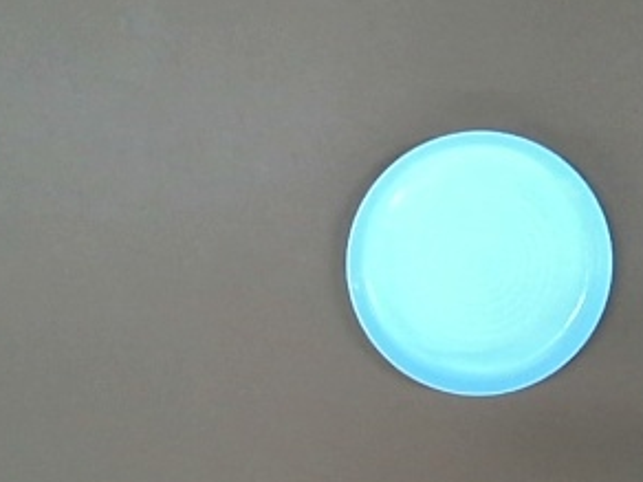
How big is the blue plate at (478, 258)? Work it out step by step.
Physical size ≈ 18.5 cm
Opposite edges: (385, 357), (572, 170)
Size in the image = √((572 - 385)² + (357 - 170)²) = 264 px
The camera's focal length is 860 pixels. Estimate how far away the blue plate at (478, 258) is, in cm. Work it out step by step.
Distance = focal length × physical size / size in the image = 860 × 18.5 / 264 = 60.3 cm
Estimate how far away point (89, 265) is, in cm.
62.6
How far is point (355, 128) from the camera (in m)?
0.606
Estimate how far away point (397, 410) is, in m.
0.630
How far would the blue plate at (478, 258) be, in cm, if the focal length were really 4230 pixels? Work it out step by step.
Distance = focal length × physical size / size in the image = 4230 × 18.5 / 264 = 296.4 cm
